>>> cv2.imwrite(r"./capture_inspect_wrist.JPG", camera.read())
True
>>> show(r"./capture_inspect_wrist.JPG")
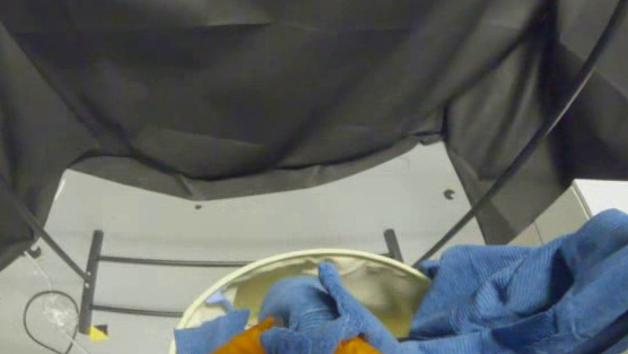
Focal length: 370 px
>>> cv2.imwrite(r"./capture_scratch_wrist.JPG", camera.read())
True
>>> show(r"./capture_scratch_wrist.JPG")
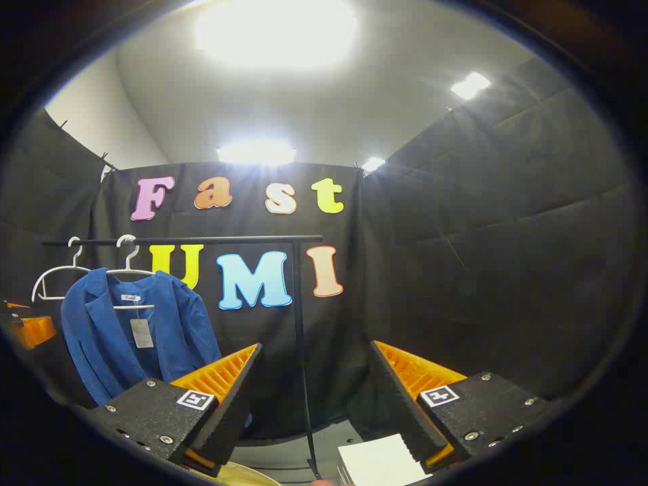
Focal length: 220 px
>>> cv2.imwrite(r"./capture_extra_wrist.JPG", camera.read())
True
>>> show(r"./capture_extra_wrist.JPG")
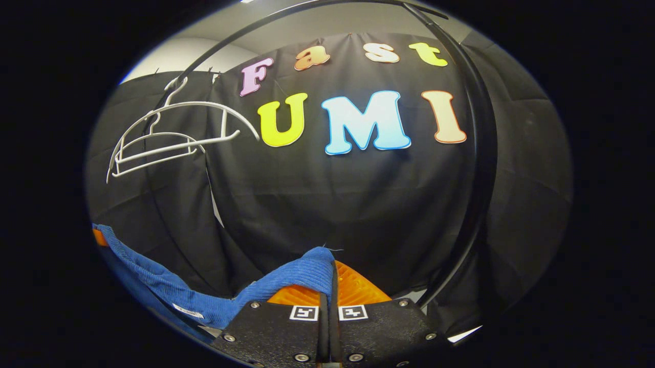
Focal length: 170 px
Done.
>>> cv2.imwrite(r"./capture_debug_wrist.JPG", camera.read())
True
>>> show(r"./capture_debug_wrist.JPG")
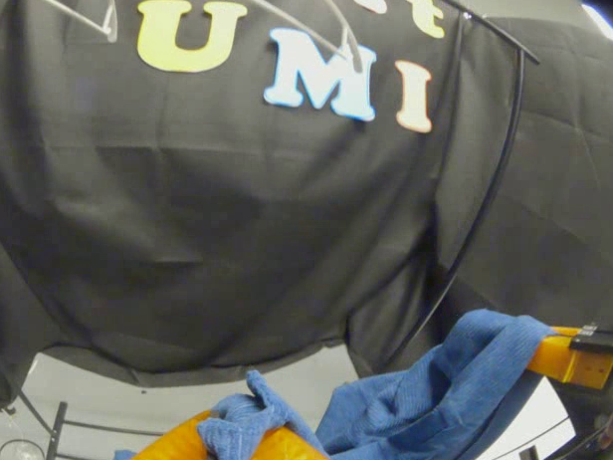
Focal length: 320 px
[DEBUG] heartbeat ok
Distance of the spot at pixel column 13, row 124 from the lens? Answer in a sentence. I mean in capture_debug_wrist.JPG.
The distance from the camera to the spot at pixel column 13, row 124 is 0.497m.
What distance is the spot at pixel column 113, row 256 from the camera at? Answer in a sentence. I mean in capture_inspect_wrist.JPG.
The spot at pixel column 113, row 256 lies at roughly 0.807m from the camera.
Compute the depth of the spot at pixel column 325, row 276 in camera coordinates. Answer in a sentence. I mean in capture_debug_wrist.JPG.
The spot at pixel column 325, row 276 sits 0.872m from the camera.
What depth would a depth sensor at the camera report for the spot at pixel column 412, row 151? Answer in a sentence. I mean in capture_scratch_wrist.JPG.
The spot at pixel column 412, row 151 has a depth from the camera of 0.924m.
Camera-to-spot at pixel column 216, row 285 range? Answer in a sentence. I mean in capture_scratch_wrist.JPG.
The camera is separated from the spot at pixel column 216, row 285 by 0.906m.
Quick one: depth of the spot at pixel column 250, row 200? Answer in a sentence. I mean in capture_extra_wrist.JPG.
Relative to the camera, the spot at pixel column 250, row 200 sits at a depth of 0.794m.
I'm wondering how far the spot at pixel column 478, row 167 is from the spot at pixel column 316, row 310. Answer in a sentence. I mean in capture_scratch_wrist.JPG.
In the real scene, the spot at pixel column 316, row 310 and the spot at pixel column 478, row 167 are separated by 0.997m, point to point.
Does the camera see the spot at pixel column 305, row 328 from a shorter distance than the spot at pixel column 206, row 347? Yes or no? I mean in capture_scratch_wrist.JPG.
No.
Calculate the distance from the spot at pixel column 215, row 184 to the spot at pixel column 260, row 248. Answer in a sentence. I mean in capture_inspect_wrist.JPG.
Taking depth into account, the spot at pixel column 215, row 184 and the spot at pixel column 260, row 248 are 0.236m apart.
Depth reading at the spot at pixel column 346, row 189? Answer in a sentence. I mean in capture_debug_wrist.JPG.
The depth at the spot at pixel column 346, row 189 is 0.804m.
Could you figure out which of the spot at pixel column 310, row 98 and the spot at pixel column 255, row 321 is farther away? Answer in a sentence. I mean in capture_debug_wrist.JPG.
Between the spot at pixel column 310, row 98 and the spot at pixel column 255, row 321, the more distant from the lens is the spot at pixel column 255, row 321.
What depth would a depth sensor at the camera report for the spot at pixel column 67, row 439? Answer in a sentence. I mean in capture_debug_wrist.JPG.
Seen from the camera, the spot at pixel column 67, row 439 lies at a depth of 0.537m.
